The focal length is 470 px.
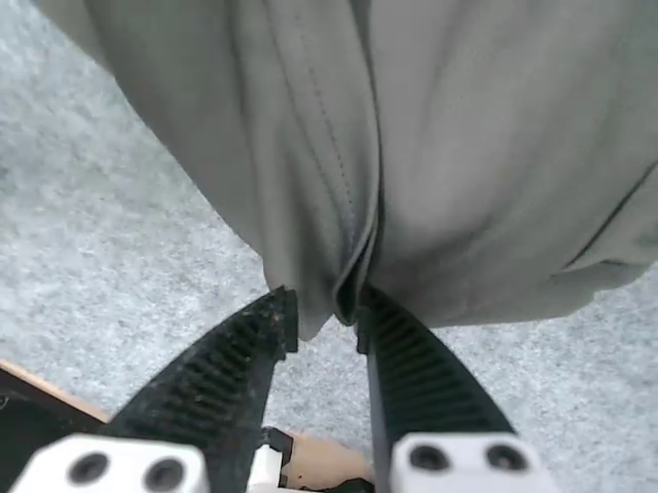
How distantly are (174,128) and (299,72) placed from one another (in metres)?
0.041

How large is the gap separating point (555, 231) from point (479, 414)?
0.078 m

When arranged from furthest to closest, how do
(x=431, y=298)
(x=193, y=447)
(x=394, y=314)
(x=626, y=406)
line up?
(x=626, y=406), (x=431, y=298), (x=394, y=314), (x=193, y=447)

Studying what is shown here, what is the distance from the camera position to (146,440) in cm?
7.8

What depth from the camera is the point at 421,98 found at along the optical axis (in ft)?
0.413

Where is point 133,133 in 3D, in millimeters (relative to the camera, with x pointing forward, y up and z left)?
(140, 33, 57)

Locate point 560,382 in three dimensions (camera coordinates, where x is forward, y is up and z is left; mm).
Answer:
(181, -54, -91)

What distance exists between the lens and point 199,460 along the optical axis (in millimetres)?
73

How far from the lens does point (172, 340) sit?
6.99 inches

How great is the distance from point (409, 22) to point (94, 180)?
105mm

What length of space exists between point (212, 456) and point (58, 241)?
0.372ft

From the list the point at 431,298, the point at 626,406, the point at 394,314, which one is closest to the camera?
the point at 394,314

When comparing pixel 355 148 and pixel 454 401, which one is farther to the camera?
pixel 355 148

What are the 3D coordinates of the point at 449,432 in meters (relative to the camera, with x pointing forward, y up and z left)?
(0.081, -0.033, -0.022)

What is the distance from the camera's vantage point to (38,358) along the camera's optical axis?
0.605ft

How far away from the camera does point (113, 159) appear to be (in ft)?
0.473

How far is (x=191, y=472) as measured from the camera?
7.1 centimetres

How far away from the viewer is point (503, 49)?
12.0cm

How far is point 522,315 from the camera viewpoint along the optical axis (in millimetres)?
156

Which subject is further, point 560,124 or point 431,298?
point 431,298

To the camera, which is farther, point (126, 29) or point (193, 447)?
point (126, 29)

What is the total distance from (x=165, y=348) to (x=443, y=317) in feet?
0.344
